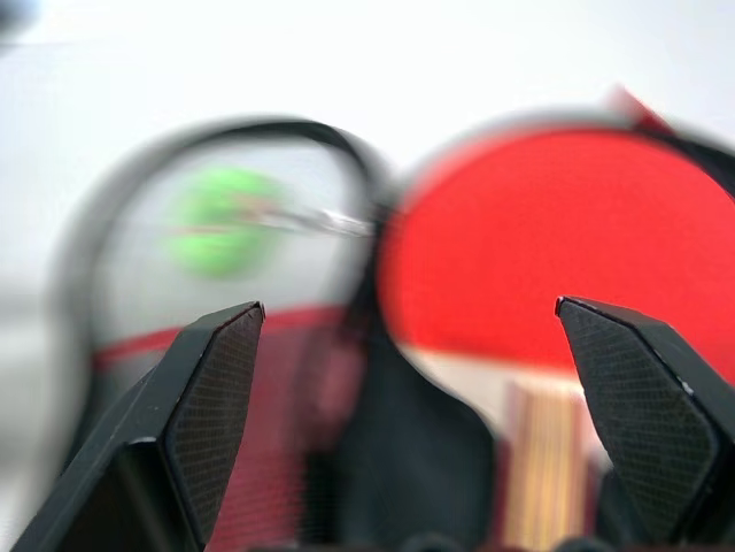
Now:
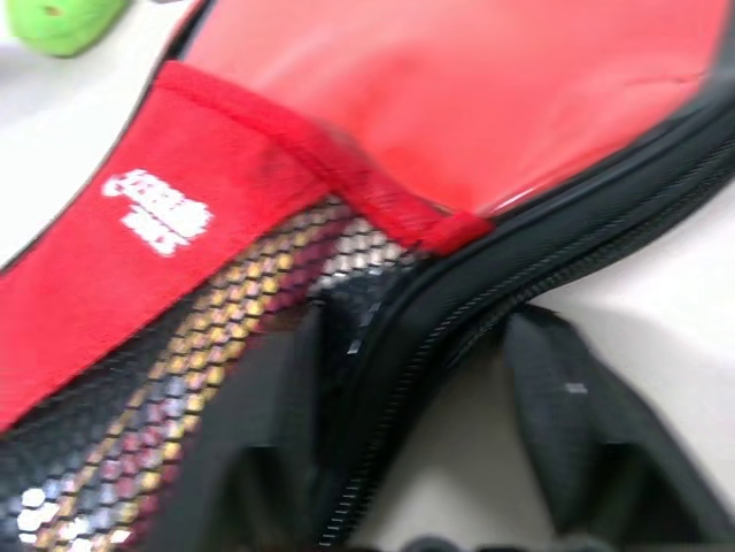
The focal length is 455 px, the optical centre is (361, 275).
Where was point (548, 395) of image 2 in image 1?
on the gripper
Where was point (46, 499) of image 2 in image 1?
out of view
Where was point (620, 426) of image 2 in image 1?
on the gripper
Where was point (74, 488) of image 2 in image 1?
out of view
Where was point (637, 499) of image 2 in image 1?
on the gripper
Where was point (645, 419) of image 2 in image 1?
on the gripper
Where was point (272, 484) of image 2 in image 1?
on the gripper
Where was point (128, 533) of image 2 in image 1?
out of view
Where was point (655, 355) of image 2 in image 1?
out of view
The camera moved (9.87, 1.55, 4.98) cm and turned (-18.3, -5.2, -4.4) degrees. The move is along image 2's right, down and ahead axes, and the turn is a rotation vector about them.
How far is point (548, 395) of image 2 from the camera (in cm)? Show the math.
Match in image 1: it moves with the camera, so can't triangulate
Estimated depth ≈ 7.3 cm
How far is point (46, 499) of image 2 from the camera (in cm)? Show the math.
Match in image 1: out of view, so can't triangulate
Estimated depth ≈ 8.8 cm
